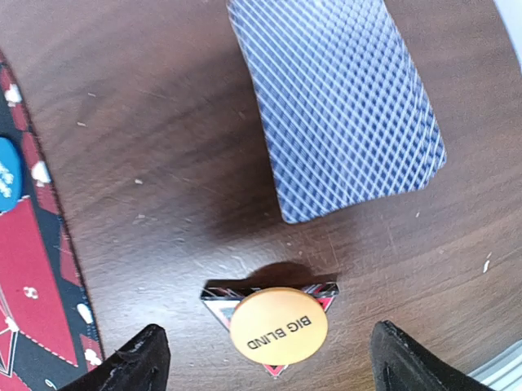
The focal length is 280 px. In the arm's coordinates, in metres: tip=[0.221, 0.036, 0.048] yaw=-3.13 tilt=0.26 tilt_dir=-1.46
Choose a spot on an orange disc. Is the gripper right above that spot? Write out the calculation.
Orange disc: at (280, 323)
Where the gripper would land: (270, 302)
Offset right in the image ≈ 0.005 m
Offset up in the image ≈ -0.013 m
Image right, in the arm's axes = (cos(yaw), sin(yaw)) = (cos(-3.13), sin(-3.13)) = (-1.000, -0.012)
Image up, in the arm's axes = (-sin(yaw), cos(yaw)) = (0.012, -1.000)
Move = offset right · image right + offset up · image up = 0.005 · (-1.000, -0.012) + (-0.013) · (0.012, -1.000) = (-0.005, 0.013) m
Goal = tip + move = (0.221, 0.036) + (-0.005, 0.013) = (0.216, 0.049) m
Distance to move = √((-0.005)² + 0.013²) = 0.014 m
Lined up (within 0.02 m)? 0.014 < 0.02, so yes
